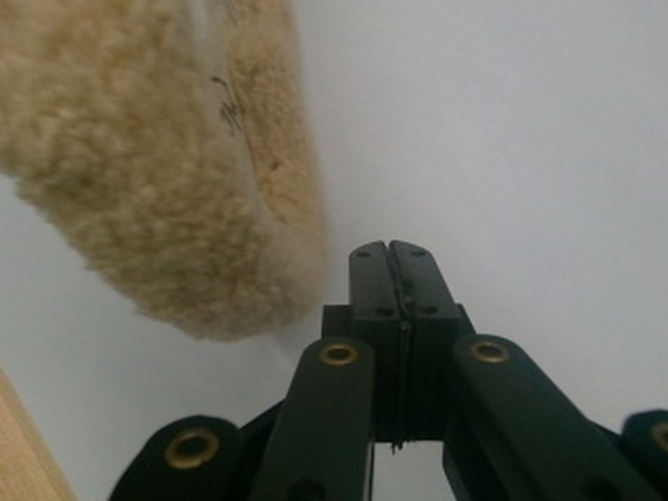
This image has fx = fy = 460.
| pixel (631,28) depth value | 257 mm |
| shallower of pixel (433,130) and pixel (570,42) | pixel (433,130) |
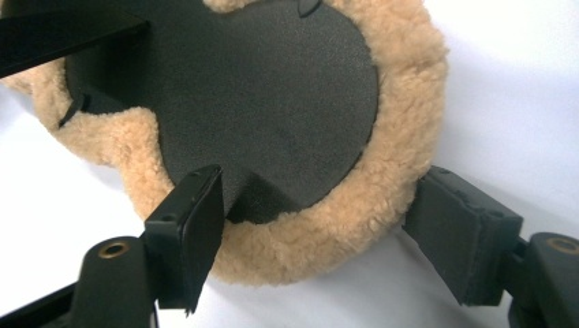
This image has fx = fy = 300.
| pixel (496,283) depth value | 67 mm |
